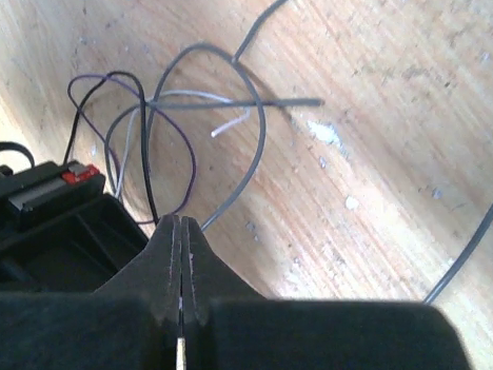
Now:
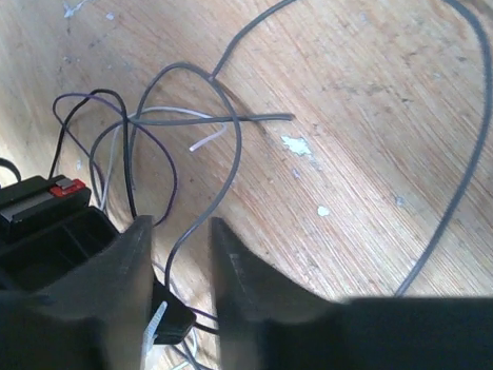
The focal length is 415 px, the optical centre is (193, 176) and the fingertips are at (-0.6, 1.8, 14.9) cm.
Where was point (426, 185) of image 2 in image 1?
[467, 177]
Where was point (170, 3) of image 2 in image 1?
out of view
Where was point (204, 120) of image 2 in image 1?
[226, 105]
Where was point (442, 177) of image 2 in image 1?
[487, 169]
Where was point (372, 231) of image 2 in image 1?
[405, 225]
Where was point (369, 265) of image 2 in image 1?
[400, 261]
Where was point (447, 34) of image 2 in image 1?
out of view
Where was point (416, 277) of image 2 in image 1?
[454, 277]
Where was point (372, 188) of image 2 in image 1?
[406, 179]
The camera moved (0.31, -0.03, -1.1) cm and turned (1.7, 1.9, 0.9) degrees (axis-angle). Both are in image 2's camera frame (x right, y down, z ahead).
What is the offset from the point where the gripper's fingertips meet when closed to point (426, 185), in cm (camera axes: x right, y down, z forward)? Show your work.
Same point in image 1: (467, 177)
Lens distortion: small
Corrected for the turn = (467, 177) rotated by (-1.7, -1.9, -0.9) degrees = (448, 185)
Disparity in x = 448 - 426 = 22 px
Pixels from centre = 448 - 193 = 255 px
Depth = (focal length * move right - pixels from centre * move ahead) / disparity = (415 * 0.31 - 255 * (-1.1)) / 22 = (128.65 - (-280.5)) / 22 = 409.15 / 22 = 18.6 cm
Right of the camera = (x - centre x) * depth / focal length = (426 - 193) * 18.6 / 415 = 10.4 cm
Down from the camera = (y - centre y) * depth / focal length = (185 - 176) * 18.6 / 415 = 0.4 cm
From the fingertips = (right, down, depth) - fingertips = (10.4, 0.4, 18.6) - (-0.6, 1.8, 14.9) = (11.0, -1.4, 3.7) cm
If I closed now, would that point be between the fingertips? no
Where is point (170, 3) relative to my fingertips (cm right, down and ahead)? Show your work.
Same point in image 1: out of view, so can't triangulate
Estimated depth ~ 25.0 cm
Right of the camera = (x - centre x) * depth / focal length = (170 - 193) * 25.0 / 415 = -1.4 cm
Down from the camera = (y - centre y) * depth / focal length = (3 - 176) * 25.0 / 415 = -10.4 cm
From the fingertips = (right, down, depth) - fingertips = (-1.4, -10.4, 25.0) - (-0.6, 1.8, 14.9) = (-0.8, -12.2, 10.1) cm
If I closed now, would that point be between the fingertips? no
